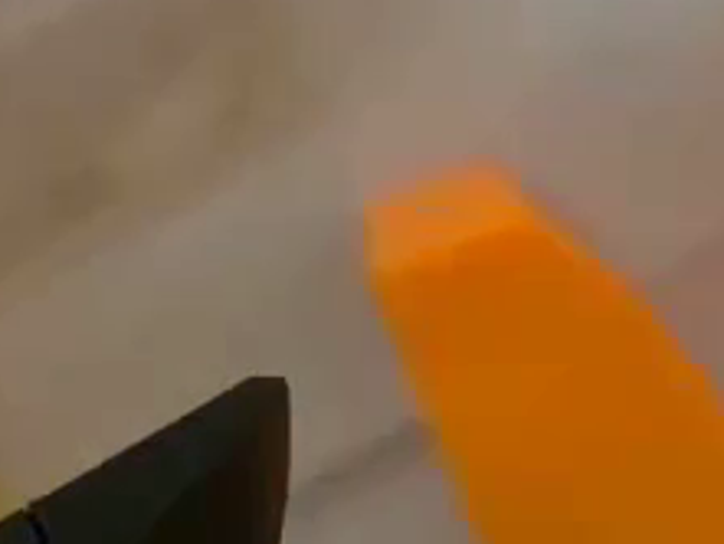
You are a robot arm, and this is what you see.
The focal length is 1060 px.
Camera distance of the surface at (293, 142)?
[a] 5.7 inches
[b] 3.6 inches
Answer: a
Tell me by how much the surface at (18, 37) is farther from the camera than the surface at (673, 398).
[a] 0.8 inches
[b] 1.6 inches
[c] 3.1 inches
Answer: a
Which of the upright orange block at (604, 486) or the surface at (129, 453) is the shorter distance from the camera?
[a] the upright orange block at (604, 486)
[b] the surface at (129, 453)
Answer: b
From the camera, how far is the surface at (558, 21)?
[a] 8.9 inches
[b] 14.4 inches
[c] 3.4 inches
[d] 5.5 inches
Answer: d
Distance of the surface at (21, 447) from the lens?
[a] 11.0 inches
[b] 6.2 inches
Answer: b
